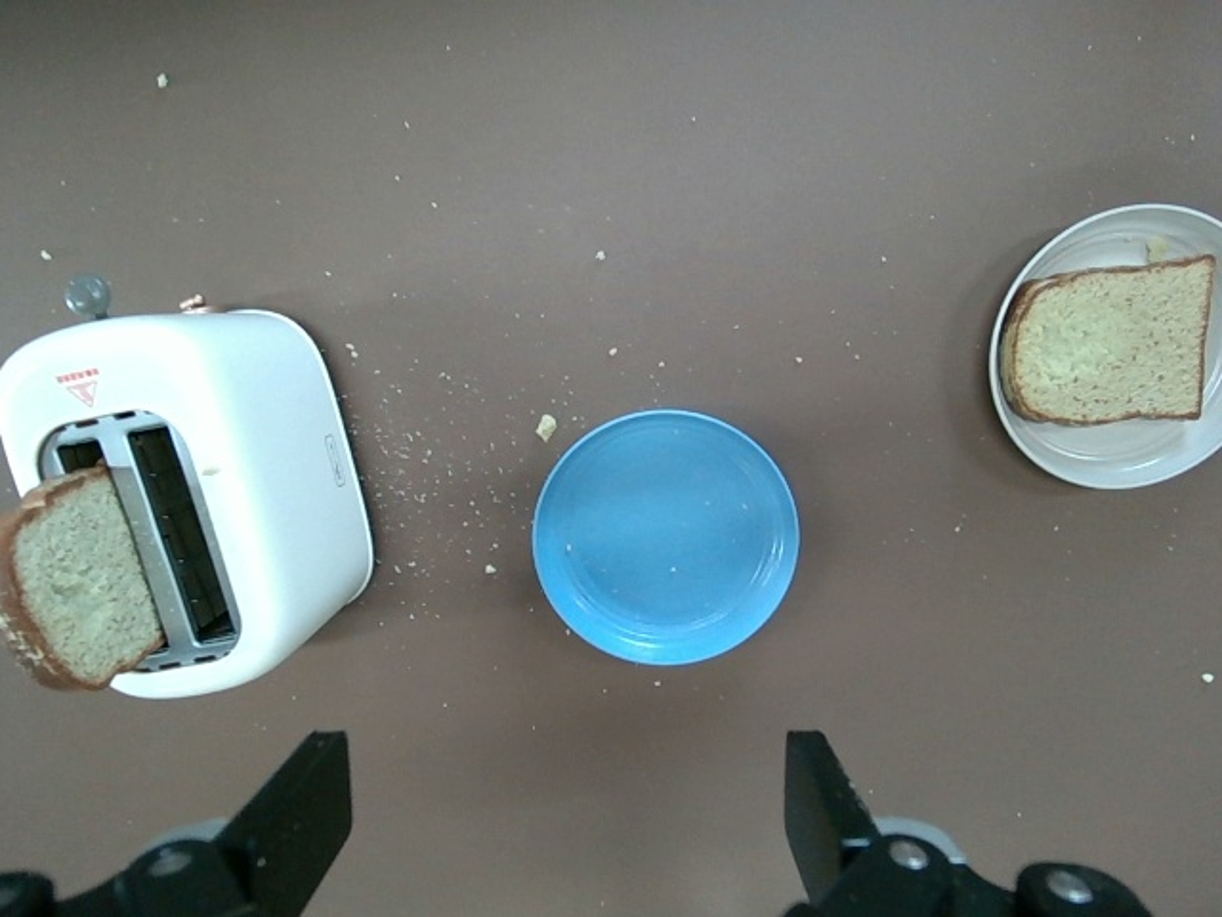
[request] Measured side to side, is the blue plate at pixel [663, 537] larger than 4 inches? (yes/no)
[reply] Yes.
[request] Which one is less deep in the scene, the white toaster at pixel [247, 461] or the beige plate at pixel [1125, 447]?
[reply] white toaster
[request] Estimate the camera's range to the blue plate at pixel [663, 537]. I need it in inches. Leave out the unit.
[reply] 22.3
